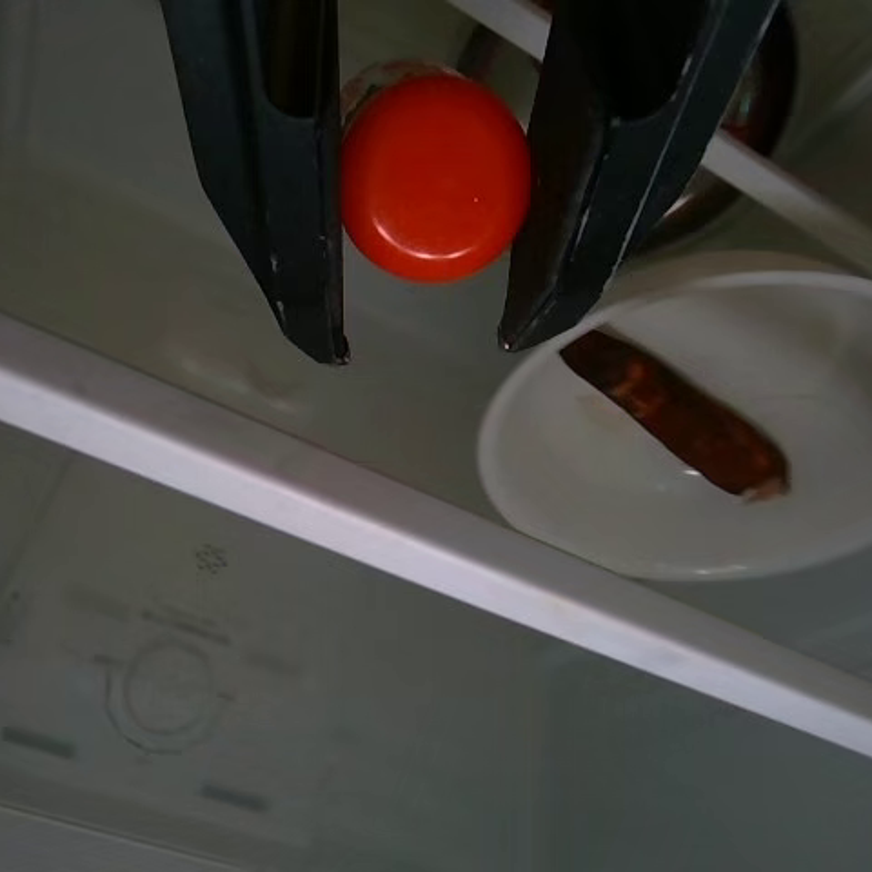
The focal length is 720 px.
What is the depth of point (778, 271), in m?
0.197
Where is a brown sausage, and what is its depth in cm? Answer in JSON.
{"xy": [674, 415], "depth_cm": 26.1}
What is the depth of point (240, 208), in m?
0.075
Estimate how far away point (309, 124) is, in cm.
6.6
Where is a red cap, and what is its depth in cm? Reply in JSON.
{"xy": [433, 177], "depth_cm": 8.1}
